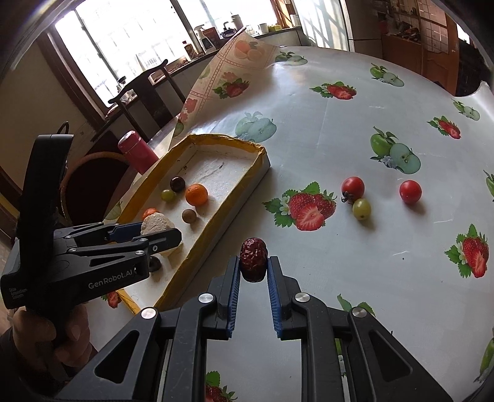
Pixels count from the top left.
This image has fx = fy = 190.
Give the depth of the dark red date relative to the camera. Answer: 12.2 centimetres
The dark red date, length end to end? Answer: 3.0 centimetres
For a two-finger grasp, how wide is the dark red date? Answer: 1.7 centimetres
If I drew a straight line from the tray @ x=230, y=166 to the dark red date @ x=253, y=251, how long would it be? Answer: 22.4 centimetres
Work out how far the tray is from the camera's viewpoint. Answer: 31.6 centimetres
